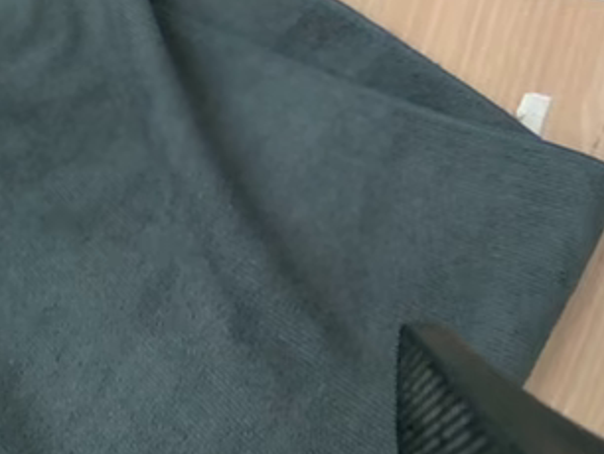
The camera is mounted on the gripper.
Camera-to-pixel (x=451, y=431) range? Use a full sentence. Pixel (x=451, y=431) sits 0.095 m from the camera.
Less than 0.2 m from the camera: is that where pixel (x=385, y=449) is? No
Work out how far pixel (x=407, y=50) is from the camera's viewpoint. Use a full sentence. Pixel (x=407, y=50) is at a depth of 0.367 m.
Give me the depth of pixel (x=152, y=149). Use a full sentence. The photo places pixel (x=152, y=149) at a depth of 0.373 m.
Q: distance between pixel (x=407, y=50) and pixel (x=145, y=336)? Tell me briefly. Straight-line distance, pixel (x=407, y=50) to pixel (x=145, y=336): 0.182 m.
